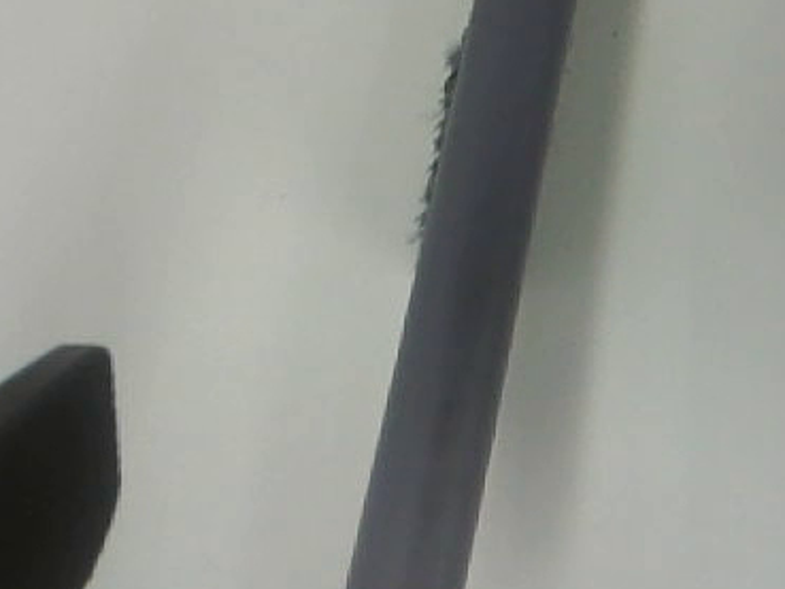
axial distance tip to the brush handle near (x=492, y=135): 16.0 cm
